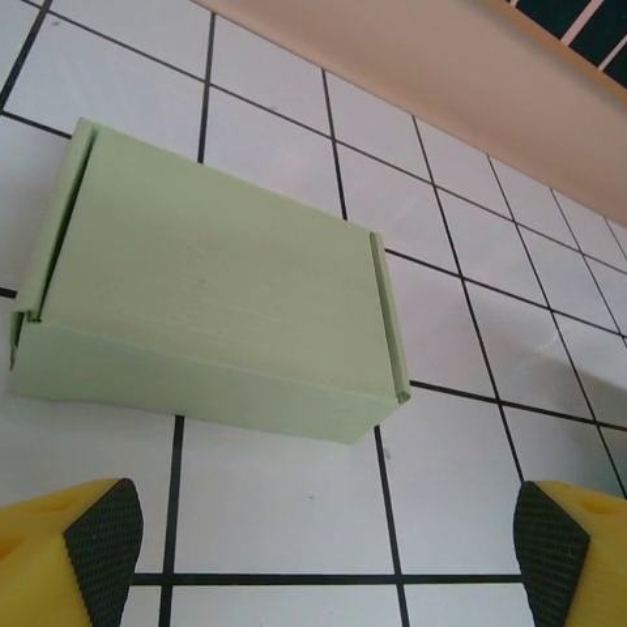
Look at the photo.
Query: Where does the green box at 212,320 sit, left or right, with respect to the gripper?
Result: That's left.
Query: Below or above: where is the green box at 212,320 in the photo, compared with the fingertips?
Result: The green box at 212,320 appears above the fingertips in the photo.
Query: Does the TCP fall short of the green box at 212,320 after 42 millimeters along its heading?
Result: yes
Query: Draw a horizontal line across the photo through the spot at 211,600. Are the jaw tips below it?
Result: No.
